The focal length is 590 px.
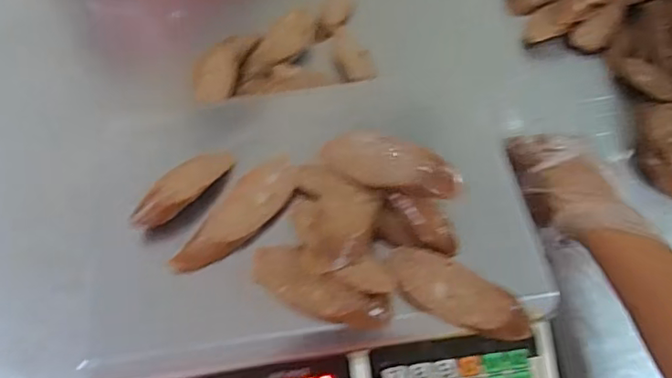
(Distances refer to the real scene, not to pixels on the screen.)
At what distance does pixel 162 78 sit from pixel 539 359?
71.2 centimetres

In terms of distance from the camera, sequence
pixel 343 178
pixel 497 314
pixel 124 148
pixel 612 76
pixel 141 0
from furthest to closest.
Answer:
1. pixel 124 148
2. pixel 141 0
3. pixel 612 76
4. pixel 343 178
5. pixel 497 314

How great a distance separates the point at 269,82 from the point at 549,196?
1.042ft

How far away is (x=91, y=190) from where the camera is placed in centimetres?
101.3

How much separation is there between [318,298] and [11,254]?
734 mm

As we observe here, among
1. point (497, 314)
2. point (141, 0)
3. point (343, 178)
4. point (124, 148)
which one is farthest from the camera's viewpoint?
point (124, 148)

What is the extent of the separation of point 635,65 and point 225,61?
0.465 metres

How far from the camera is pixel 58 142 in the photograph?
0.994 meters

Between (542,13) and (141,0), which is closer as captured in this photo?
(542,13)

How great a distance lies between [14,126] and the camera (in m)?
0.936

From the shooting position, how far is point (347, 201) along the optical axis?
1.367 ft

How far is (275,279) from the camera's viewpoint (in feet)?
1.340

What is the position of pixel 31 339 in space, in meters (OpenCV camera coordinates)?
(-0.265, 0.131, 0.510)

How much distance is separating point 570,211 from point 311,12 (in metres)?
0.404

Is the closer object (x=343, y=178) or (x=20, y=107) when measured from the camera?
(x=343, y=178)

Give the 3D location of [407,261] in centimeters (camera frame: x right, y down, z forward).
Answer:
(5.0, 5.1, 41.1)

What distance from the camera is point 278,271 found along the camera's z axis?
408mm

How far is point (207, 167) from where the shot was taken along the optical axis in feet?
1.505

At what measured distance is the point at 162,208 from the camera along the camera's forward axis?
44.3cm

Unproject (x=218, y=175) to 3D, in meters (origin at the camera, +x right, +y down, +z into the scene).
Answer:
(-0.093, -0.010, 0.465)

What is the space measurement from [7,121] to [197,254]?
67.5 cm

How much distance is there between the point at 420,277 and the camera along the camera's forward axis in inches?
15.95

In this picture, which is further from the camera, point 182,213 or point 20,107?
point 20,107
